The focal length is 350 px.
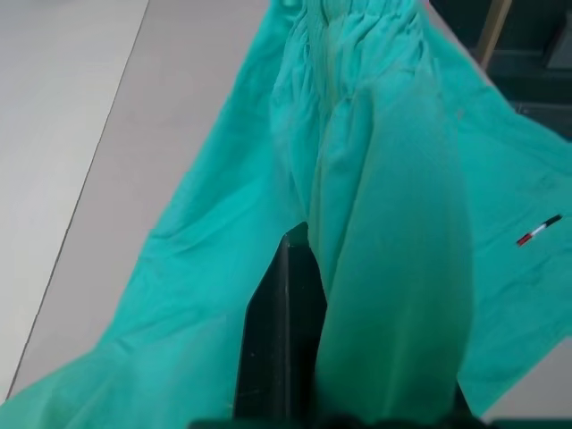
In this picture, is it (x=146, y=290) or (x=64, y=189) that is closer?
(x=146, y=290)

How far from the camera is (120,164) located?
305 mm

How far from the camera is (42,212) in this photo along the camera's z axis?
281 millimetres

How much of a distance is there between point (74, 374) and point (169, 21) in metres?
0.45

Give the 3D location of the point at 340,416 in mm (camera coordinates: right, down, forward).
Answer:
(10, 37, 63)

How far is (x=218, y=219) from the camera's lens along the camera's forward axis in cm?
22.6

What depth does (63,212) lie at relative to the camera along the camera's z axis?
279mm

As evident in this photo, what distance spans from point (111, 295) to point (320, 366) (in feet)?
0.68

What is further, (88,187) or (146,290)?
(88,187)

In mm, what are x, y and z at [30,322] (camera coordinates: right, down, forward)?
(-166, 70, 227)

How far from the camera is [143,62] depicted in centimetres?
40.6

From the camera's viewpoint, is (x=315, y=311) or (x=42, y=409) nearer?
(x=315, y=311)

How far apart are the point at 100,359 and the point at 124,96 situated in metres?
0.28

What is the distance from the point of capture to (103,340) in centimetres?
20.7

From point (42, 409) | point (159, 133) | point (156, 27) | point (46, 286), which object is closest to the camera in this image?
point (42, 409)

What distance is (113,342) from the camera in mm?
195

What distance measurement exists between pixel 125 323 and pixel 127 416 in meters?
0.05

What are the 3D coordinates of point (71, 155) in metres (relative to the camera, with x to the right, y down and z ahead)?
(-0.196, -0.056, 0.319)

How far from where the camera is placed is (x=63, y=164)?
312 millimetres

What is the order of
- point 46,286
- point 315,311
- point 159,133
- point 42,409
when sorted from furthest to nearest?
point 159,133, point 46,286, point 42,409, point 315,311

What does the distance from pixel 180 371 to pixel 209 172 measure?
0.403 feet

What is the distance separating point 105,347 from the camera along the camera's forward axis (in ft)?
0.64

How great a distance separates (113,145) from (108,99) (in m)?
0.08
